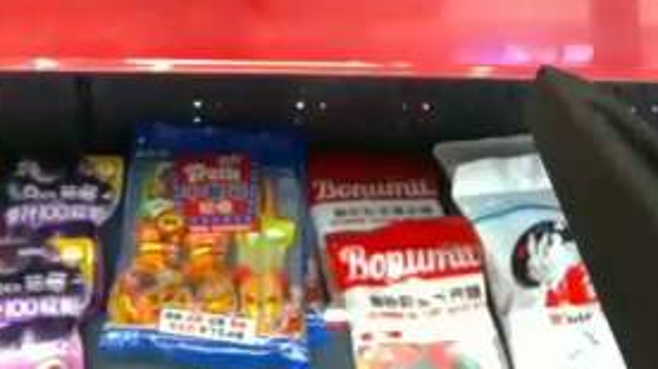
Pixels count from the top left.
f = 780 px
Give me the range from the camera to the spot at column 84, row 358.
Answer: Roughly 59.7cm
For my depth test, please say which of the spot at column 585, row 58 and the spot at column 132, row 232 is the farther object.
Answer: The spot at column 132, row 232
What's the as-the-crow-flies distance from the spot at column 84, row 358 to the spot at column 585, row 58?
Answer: Roughly 44.3cm
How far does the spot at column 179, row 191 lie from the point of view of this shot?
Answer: Roughly 68.3cm
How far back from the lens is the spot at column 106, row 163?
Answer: Roughly 70.5cm
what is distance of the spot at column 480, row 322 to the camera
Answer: Roughly 64.9cm
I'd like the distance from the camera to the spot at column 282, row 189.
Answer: Roughly 71.1cm
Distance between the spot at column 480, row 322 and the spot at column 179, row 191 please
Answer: Roughly 26.7cm
